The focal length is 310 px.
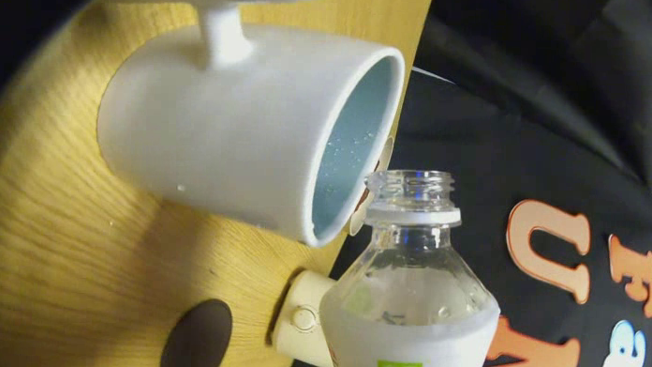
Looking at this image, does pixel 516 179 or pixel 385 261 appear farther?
pixel 516 179

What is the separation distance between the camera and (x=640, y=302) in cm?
44.0

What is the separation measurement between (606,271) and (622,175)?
426mm

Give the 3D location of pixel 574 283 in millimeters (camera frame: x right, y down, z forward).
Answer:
(561, 236, 494)

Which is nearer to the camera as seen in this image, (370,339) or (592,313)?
(370,339)

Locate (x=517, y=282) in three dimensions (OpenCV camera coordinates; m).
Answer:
(0.393, 0.222, 0.513)

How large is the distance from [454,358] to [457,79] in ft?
2.860

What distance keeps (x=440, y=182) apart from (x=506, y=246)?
1.997 ft

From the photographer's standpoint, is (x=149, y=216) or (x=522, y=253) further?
(x=522, y=253)

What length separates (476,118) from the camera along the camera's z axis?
0.754 meters

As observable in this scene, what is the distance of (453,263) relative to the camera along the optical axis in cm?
8.2

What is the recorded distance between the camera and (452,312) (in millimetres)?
69

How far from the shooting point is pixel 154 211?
137mm

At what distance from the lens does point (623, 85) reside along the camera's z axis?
0.479 metres

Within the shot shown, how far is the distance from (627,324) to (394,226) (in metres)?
0.880

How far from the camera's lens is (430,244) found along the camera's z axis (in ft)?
0.274

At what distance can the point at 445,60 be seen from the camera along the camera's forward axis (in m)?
0.733

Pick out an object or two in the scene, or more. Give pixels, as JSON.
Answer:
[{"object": "dark round coaster", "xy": [196, 347]}, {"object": "wooden table", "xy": [54, 252]}, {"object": "clear plastic bottle", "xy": [408, 328]}, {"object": "white cup", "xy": [242, 130]}]
